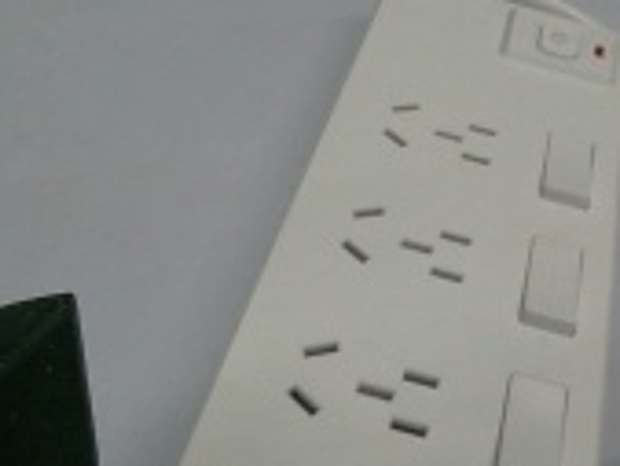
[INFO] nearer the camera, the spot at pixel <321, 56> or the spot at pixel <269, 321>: The spot at pixel <269, 321>.
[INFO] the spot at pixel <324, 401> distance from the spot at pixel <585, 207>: 9.4 centimeters.
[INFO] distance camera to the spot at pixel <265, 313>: 18.6 centimeters.
